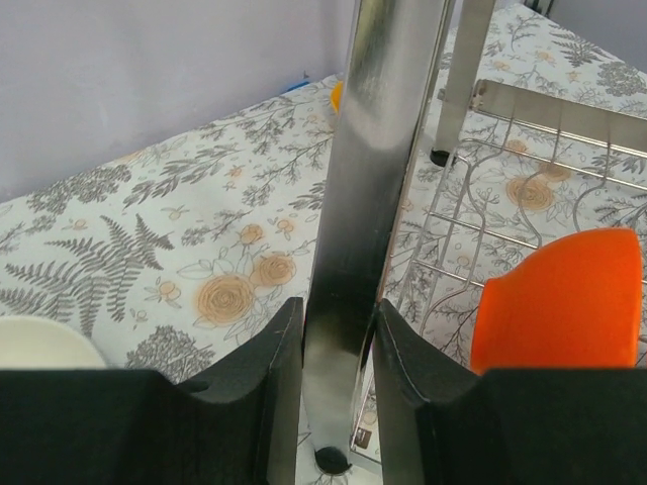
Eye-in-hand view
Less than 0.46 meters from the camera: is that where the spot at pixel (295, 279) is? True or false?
true
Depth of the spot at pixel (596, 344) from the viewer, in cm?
15.0
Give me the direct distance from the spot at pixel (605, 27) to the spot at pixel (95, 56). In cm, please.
57.3
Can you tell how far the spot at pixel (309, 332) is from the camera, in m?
0.125
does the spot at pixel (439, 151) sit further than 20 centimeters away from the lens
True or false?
true
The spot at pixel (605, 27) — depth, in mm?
524
